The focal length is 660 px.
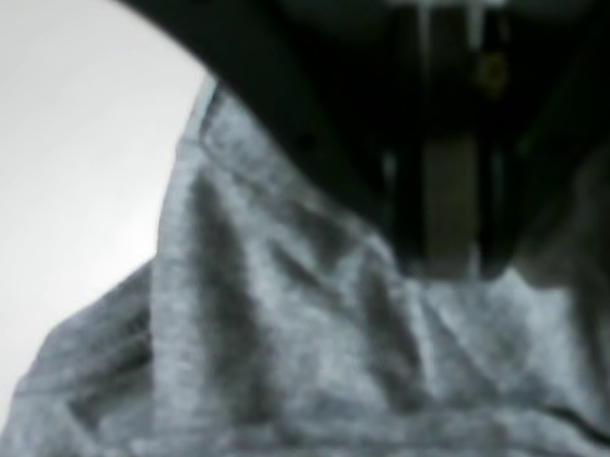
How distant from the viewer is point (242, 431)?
160 mm

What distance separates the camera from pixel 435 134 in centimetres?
9.2

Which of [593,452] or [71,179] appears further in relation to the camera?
[71,179]

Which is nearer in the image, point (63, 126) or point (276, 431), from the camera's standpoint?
point (276, 431)

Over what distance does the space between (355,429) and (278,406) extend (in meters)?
0.020

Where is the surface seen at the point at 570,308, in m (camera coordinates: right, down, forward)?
(0.048, 0.015, 0.116)

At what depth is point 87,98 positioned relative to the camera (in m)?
0.224

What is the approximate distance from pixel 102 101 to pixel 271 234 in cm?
9.1

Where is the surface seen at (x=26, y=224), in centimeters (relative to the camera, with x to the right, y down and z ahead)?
(-8.4, -0.2, 23.0)

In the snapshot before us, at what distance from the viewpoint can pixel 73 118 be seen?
0.743 ft

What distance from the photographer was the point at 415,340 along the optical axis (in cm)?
14.5

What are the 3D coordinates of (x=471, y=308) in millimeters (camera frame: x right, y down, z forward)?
(34, 17, 134)

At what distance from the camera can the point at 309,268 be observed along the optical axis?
6.21 inches

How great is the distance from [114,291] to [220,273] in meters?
0.046

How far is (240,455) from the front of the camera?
15.9 centimetres

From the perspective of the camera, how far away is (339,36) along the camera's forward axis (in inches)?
2.98

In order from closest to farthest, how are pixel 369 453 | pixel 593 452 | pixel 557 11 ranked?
pixel 557 11
pixel 593 452
pixel 369 453

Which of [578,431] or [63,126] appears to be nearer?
[578,431]

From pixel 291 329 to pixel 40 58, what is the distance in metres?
0.142

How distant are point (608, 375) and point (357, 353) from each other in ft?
0.179

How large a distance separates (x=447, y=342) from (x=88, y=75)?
0.492 feet

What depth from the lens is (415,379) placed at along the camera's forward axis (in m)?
0.142

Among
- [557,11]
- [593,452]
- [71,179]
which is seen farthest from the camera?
[71,179]
